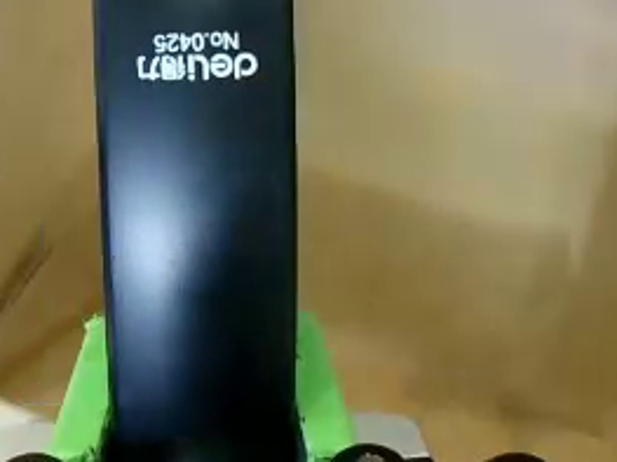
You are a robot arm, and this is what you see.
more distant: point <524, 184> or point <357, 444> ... point <524, 184>
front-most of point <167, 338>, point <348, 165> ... point <167, 338>
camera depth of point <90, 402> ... 4.9 inches
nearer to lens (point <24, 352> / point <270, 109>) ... point <270, 109>
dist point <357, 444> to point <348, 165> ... 5.6 inches
